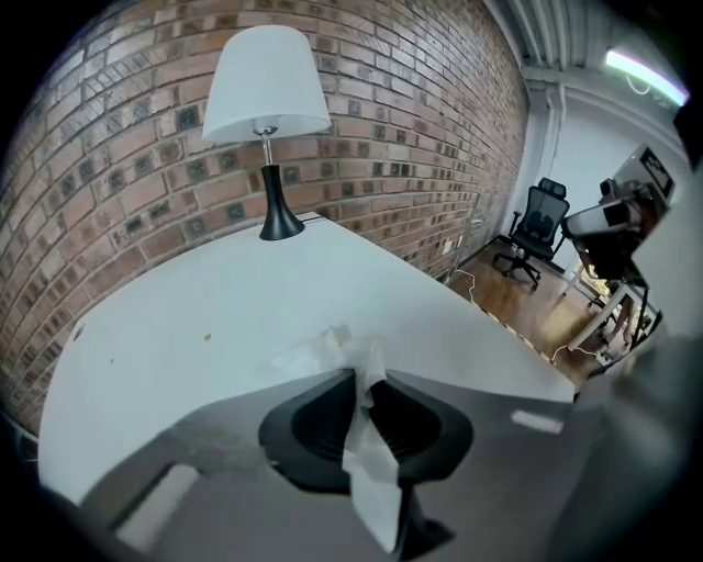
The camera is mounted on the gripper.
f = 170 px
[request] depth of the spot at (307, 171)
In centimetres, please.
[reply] Estimated at 37.8 centimetres.
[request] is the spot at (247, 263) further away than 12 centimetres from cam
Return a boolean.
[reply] True
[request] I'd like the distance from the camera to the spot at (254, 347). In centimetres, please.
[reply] Around 13.1 centimetres.
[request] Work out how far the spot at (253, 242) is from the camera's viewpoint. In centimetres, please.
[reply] Around 30.0 centimetres.
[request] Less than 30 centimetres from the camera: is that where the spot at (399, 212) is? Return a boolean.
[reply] False
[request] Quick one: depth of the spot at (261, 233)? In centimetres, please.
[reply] About 31.2 centimetres from the camera.
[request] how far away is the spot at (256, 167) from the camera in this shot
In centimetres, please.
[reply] The camera is 30.3 centimetres from the spot at (256, 167).
